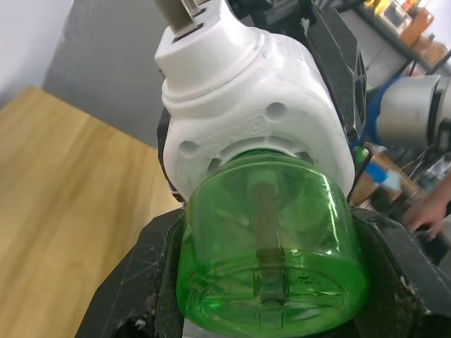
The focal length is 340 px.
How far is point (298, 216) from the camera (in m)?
0.07
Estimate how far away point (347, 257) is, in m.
0.07
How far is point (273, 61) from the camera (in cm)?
8.5
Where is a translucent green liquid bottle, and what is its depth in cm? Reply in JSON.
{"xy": [271, 267], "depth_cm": 6.4}
